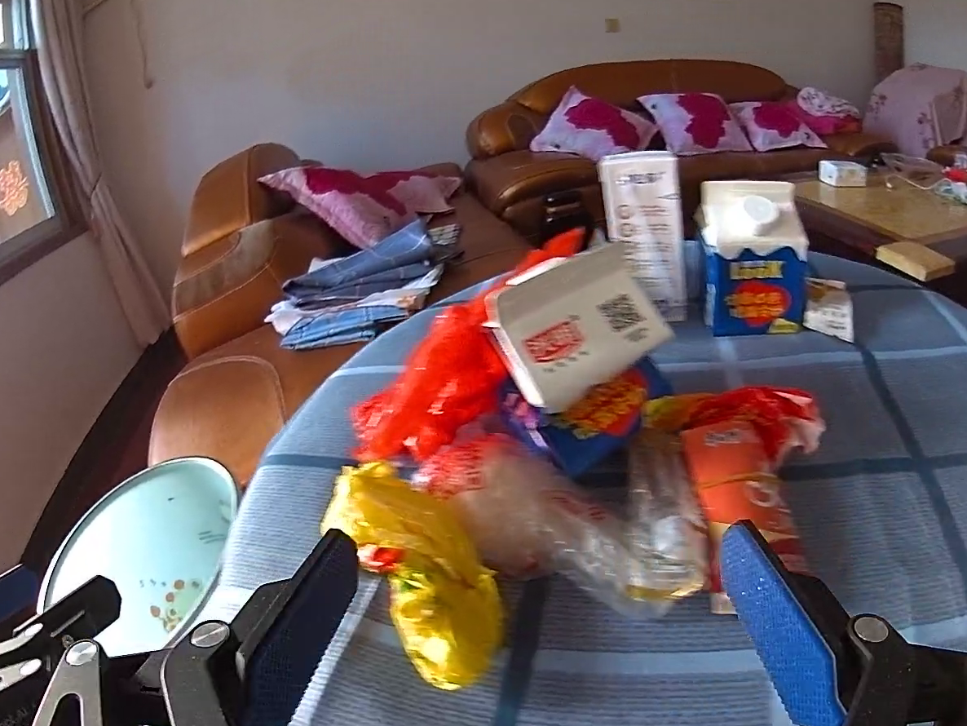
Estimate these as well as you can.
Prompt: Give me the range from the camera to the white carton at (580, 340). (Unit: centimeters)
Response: around 21.8cm

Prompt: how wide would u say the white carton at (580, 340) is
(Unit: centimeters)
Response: around 7.3cm

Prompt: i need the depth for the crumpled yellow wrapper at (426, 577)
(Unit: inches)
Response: around 7.3in

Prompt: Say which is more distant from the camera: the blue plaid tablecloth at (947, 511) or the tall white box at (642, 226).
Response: the tall white box

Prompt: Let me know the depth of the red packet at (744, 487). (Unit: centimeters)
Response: around 20.4cm

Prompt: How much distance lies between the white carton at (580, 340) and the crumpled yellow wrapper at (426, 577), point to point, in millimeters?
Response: around 118mm

